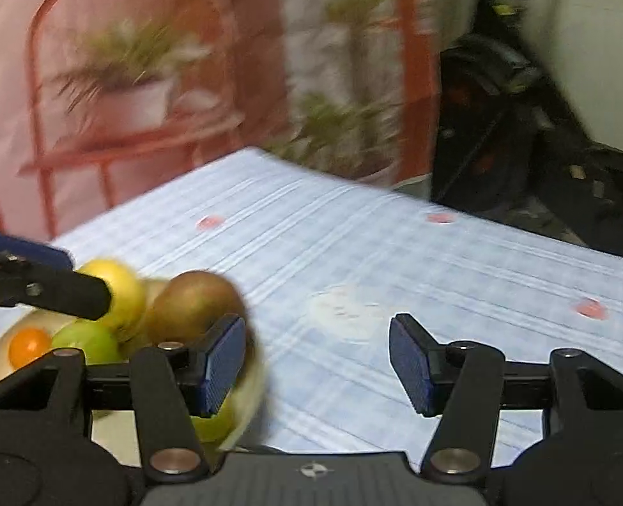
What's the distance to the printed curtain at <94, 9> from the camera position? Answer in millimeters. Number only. 712
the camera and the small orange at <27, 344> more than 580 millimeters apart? No.
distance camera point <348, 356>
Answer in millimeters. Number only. 305
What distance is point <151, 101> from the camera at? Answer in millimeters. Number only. 847
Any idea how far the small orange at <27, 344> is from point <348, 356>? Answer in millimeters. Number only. 207
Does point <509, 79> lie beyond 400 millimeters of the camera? Yes.
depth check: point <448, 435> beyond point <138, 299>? No.
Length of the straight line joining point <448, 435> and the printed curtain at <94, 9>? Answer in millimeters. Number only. 890
